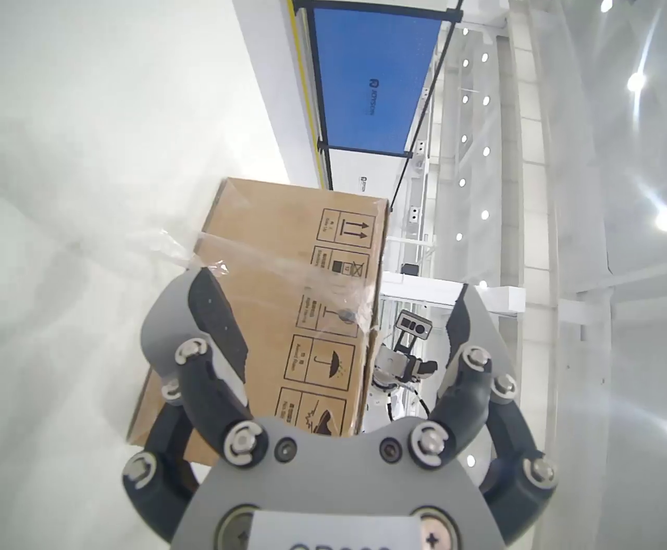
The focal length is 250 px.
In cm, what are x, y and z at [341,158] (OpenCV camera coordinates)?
(2.0, -155.7, 328.8)

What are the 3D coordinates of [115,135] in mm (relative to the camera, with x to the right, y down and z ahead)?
(-126, -79, 131)

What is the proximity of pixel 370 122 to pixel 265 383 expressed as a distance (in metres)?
3.039

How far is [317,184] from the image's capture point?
133.30 inches

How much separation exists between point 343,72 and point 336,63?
3.53 inches

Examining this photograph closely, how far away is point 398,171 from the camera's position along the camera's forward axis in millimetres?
3364

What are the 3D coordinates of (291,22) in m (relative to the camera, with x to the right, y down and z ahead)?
(-0.347, -1.781, 1.643)

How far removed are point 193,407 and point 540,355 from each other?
20.957 feet

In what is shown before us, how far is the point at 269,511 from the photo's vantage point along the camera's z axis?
0.155 feet

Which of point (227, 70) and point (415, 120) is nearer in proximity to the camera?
point (227, 70)

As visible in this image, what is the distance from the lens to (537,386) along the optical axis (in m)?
4.681

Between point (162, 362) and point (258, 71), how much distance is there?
1.808 m

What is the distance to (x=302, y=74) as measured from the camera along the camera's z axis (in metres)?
2.043

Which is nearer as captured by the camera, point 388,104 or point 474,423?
point 474,423

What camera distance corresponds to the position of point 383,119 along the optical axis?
2574 mm

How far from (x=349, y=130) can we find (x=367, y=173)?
0.804 metres

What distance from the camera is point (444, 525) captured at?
0.047 meters

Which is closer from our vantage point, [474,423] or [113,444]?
[474,423]

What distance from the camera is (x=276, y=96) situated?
5.484 ft

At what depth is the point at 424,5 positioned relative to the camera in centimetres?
155.0

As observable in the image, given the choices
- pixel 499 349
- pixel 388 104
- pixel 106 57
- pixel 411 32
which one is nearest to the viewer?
pixel 499 349

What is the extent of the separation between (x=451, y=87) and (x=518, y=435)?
9580mm

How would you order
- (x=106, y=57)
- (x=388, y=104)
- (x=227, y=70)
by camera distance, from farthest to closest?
(x=388, y=104), (x=227, y=70), (x=106, y=57)
